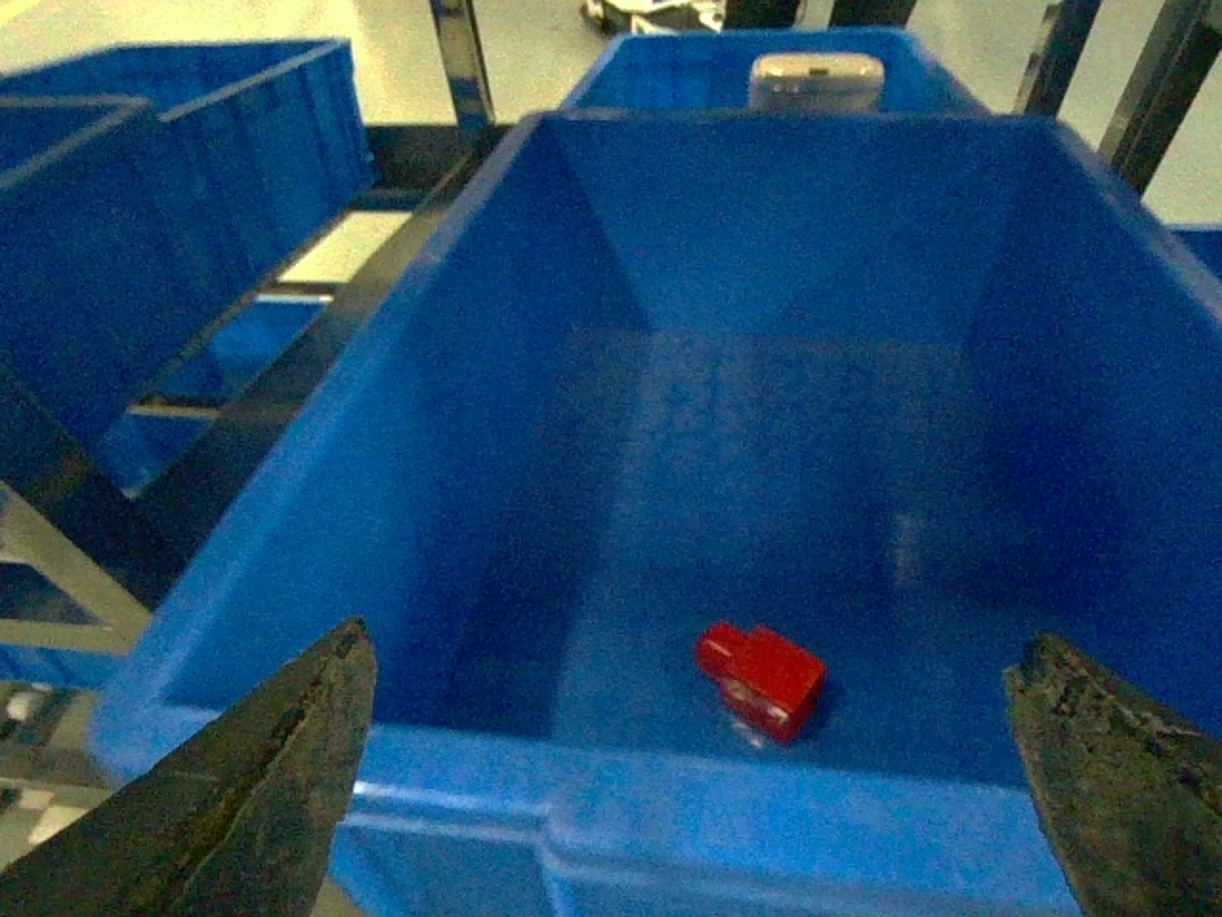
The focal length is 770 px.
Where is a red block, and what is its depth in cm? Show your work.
Location: (758, 679)
Edges: (698, 638), (813, 711)
Size in the image = √((813 - 698)² + (711 - 638)²) = 136 px
Actual size ≈ 6.1 cm
Depth = focal length × actual size / size in the image = 770 × 6.1 / 136 = 34.5 cm
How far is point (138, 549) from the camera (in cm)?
40.3
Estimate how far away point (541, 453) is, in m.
0.524
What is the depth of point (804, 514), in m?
0.475
